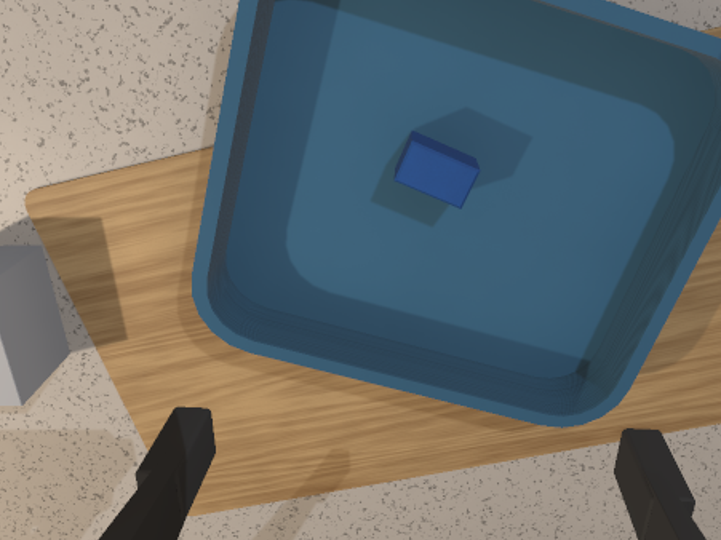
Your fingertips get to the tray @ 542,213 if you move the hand 5.6 centimeters right, 0.1 centimeters up and 16.3 centimeters forward.
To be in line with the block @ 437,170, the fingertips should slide 0.6 centimeters right.
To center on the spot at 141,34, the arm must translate left.
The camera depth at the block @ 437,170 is 26.7 centimeters.
